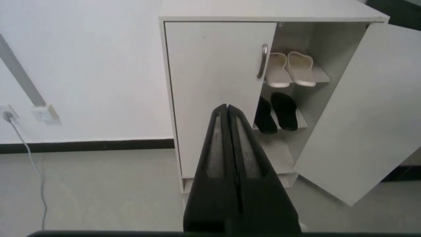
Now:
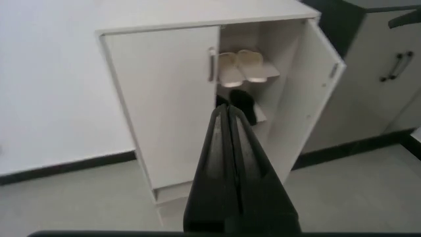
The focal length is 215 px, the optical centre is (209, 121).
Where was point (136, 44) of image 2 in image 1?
[193, 34]
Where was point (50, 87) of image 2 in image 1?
[105, 69]
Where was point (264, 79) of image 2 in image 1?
[313, 84]
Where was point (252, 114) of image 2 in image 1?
[294, 119]
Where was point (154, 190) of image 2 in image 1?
[183, 179]
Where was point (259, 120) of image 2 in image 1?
[299, 126]
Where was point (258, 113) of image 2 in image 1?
[299, 119]
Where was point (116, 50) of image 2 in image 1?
[174, 37]
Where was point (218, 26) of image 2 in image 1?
[276, 23]
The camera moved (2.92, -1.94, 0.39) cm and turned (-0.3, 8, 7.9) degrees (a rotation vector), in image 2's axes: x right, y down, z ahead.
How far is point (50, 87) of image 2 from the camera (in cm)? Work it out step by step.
Same point in image 1: (105, 69)
Lens distortion: small
Without the rotation = (105, 69) rotated by (0.3, -8, -7.9) degrees = (58, 82)
Disparity in x = 58 − 50 = 8 px, too small to triangulate
Estimated depth ≈ 75.5 cm
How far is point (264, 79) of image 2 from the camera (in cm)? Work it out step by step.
Same point in image 1: (313, 84)
Lens distortion: small
Without the rotation = (313, 84) rotated by (0.3, -8, -7.9) degrees = (273, 74)
Disparity in x = 273 − 264 = 9 px, too small to triangulate
Estimated depth ≈ 66.5 cm
